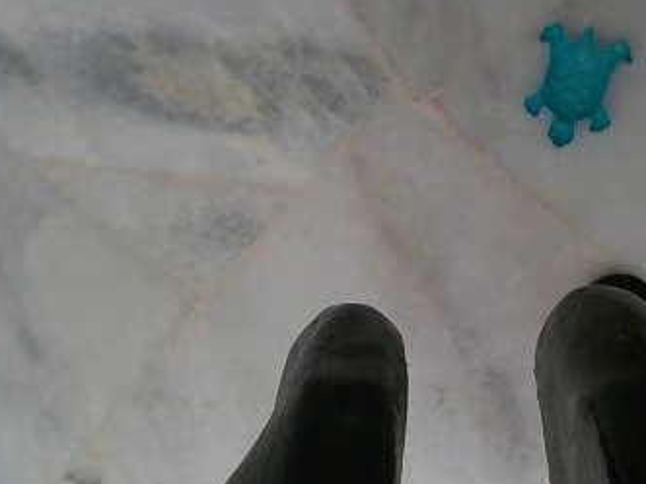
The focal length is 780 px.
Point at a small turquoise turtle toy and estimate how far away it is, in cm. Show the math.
Position in the image: (574, 80)
Edges: (552, 142), (593, 31)
Apparent size = √((593 − 552)² + (142 − 31)²) = 118 px
Physical size ≈ 9.0 cm
Distance from the camera = focal length × physical size / apparent size = 780 × 9.0 / 118 = 59.5 cm
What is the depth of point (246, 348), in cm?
65.8
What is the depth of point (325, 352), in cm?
8.5
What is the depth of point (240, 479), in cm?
7.0
